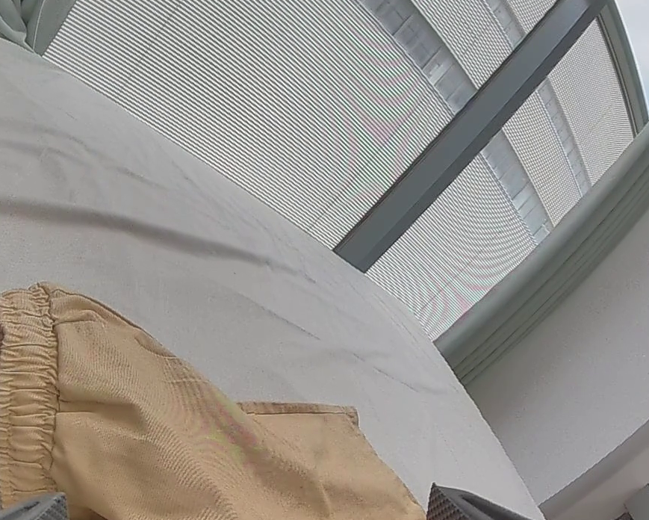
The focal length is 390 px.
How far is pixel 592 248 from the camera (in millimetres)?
1877

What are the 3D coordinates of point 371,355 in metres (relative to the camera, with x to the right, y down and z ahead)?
(0.102, 0.196, 0.804)

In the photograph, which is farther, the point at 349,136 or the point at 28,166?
the point at 349,136

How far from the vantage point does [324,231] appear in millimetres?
1547

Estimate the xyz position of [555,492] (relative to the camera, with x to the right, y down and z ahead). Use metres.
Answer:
(1.166, 1.058, 1.574)

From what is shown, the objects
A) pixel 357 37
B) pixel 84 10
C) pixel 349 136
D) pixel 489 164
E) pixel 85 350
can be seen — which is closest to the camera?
pixel 85 350

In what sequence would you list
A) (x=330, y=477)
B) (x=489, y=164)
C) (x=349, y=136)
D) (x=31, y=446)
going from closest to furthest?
1. (x=31, y=446)
2. (x=330, y=477)
3. (x=349, y=136)
4. (x=489, y=164)

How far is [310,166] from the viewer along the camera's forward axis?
137.1 cm

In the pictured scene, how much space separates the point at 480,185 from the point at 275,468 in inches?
61.12

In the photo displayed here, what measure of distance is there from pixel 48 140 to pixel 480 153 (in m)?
1.464

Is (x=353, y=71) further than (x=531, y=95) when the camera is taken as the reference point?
No

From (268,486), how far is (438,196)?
139.5cm

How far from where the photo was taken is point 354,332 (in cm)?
83.0

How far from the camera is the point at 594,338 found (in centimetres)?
182.6

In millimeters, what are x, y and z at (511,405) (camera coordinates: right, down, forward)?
(1024, 740, 1936)

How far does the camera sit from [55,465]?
12.9cm

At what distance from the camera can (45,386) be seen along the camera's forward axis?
0.461 feet

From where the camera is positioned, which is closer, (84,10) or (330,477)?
(330,477)

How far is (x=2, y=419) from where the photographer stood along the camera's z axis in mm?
125

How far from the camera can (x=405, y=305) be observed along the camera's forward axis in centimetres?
172.7

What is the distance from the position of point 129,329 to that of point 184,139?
3.452ft

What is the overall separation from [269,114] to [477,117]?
2.610ft

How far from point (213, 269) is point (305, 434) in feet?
0.893
